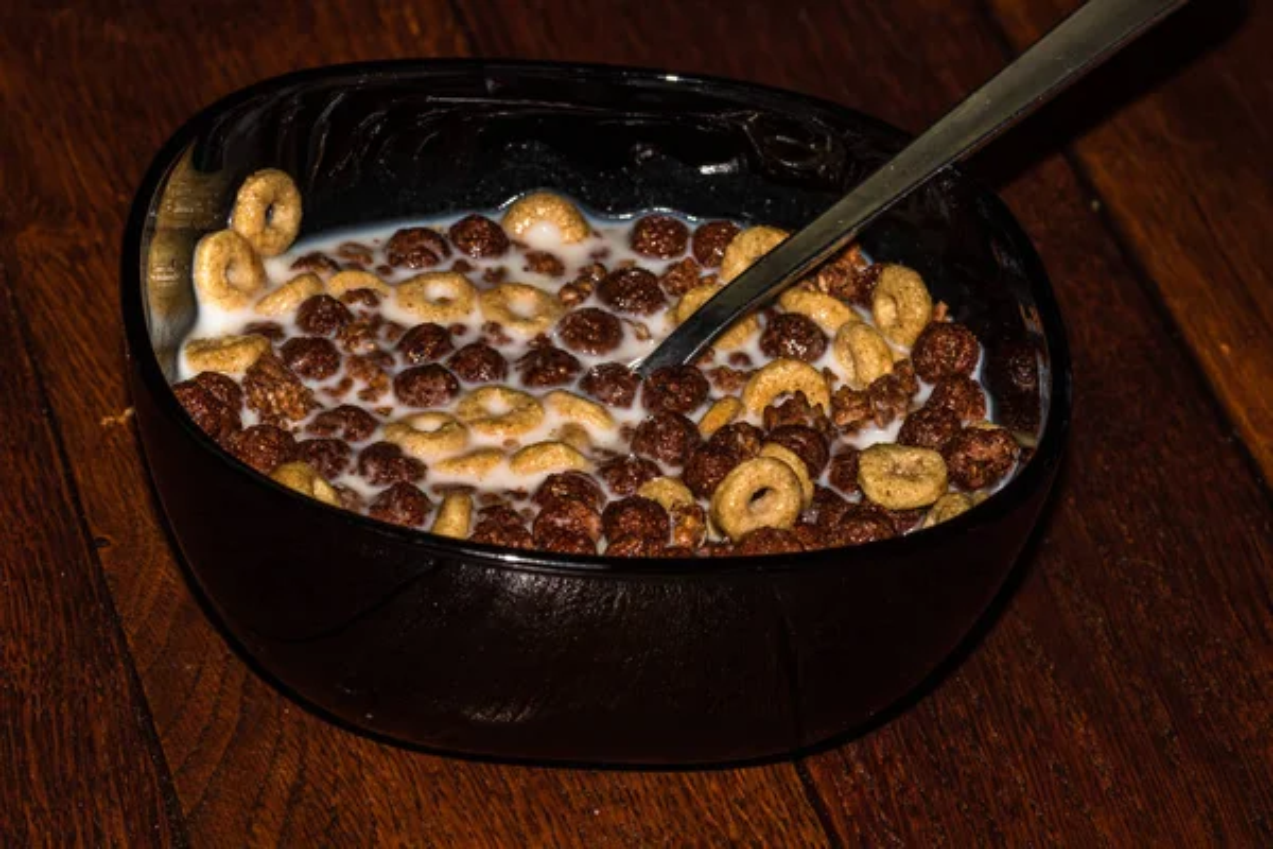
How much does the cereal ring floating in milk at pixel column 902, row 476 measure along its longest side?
0.014 m
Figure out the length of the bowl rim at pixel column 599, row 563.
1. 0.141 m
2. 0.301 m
1. 0.141 m
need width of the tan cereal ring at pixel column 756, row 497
0.014 m
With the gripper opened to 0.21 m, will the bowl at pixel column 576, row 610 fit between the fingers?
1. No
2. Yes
2. Yes
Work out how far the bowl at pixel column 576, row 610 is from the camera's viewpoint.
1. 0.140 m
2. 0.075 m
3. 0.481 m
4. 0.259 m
3. 0.481 m
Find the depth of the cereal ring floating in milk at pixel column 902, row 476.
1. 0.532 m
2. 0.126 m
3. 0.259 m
1. 0.532 m
